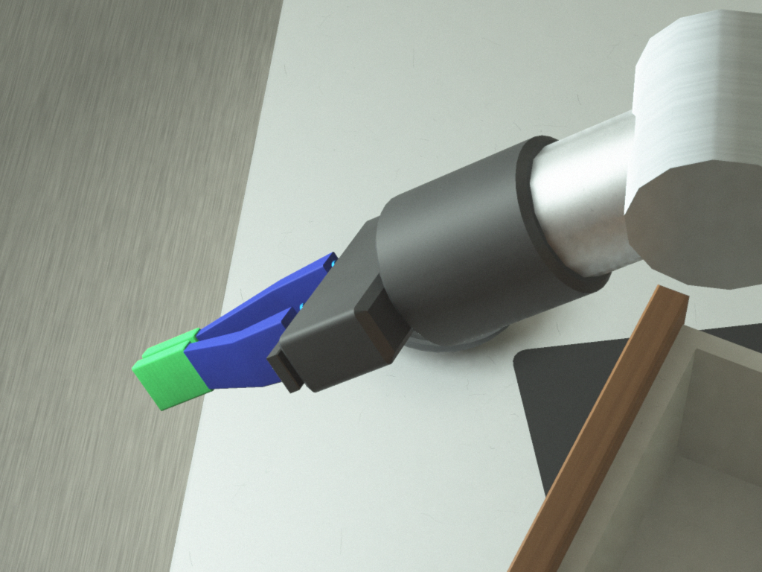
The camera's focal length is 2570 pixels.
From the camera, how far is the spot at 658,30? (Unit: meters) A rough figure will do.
About 1.7 meters
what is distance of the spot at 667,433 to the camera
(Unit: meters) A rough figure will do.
About 0.9 meters
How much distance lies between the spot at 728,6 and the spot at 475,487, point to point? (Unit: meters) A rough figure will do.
About 0.4 meters
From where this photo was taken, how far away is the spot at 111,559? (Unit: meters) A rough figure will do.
About 2.3 meters
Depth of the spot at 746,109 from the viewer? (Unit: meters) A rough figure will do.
About 0.9 meters
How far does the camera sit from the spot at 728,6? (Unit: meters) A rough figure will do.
About 1.7 meters
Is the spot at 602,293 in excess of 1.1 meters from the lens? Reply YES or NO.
YES
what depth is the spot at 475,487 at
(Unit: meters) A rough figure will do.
About 1.4 meters
